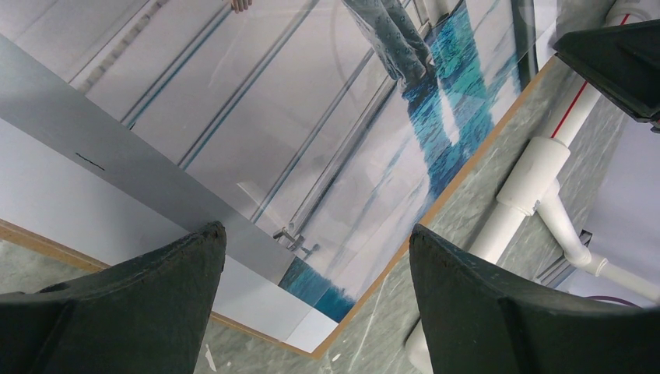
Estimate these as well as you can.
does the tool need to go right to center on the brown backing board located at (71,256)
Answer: no
